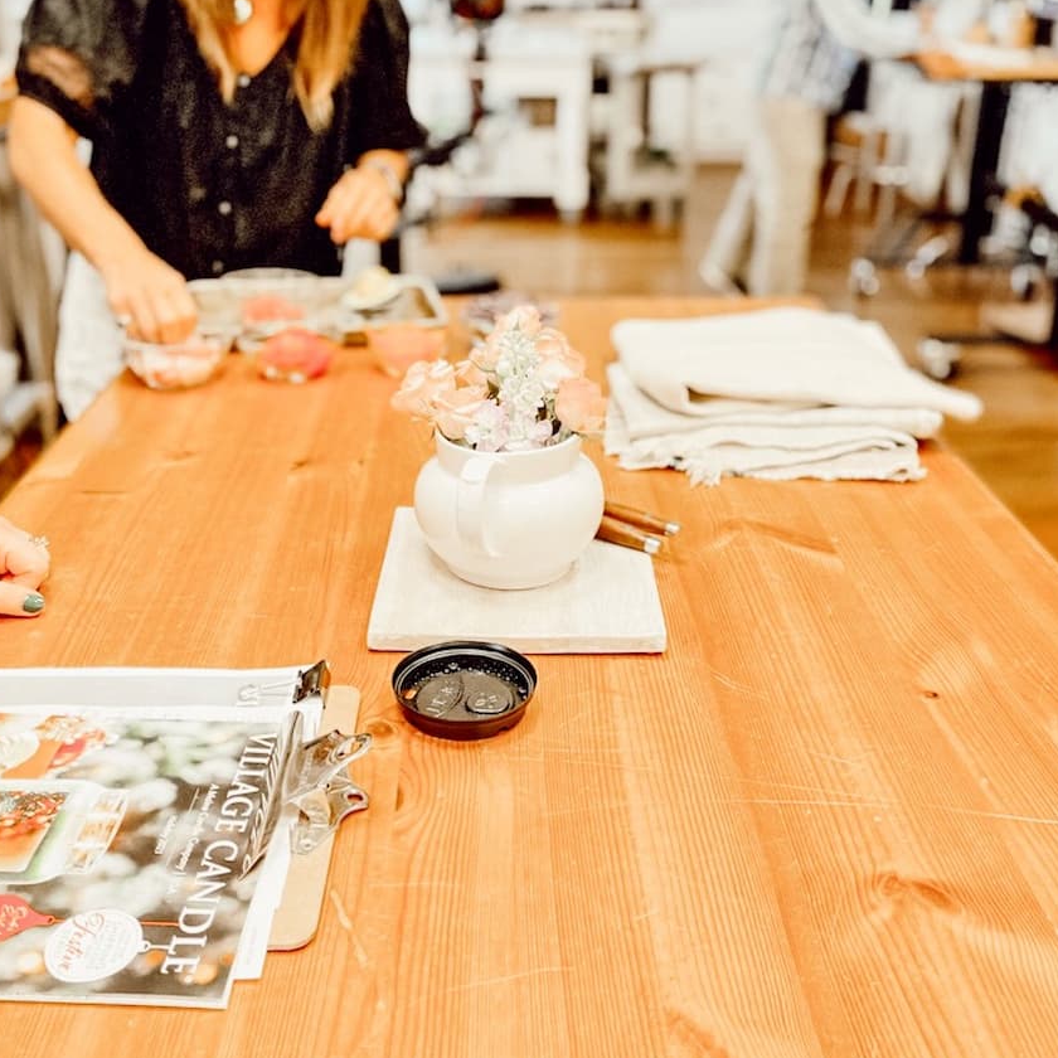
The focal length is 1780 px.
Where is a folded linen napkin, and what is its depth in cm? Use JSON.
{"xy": [776, 362], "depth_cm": 161.4}
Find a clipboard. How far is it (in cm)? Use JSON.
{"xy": [315, 860], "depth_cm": 100.1}
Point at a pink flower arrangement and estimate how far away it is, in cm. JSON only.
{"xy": [508, 389], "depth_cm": 122.5}
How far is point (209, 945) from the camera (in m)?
0.947
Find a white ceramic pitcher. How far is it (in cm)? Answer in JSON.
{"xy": [509, 511], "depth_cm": 119.6}
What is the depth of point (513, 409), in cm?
122.5
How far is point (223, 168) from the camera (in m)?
1.930
